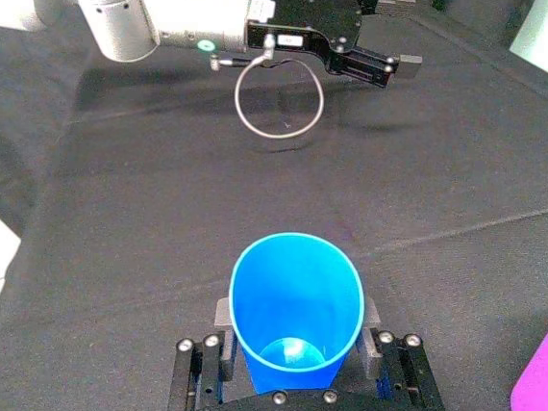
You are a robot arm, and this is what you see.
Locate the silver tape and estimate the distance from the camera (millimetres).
Silver tape not visible.

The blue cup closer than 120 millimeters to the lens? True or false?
False.

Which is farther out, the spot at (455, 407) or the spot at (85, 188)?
spot at (85, 188)

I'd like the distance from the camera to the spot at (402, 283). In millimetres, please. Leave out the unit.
260

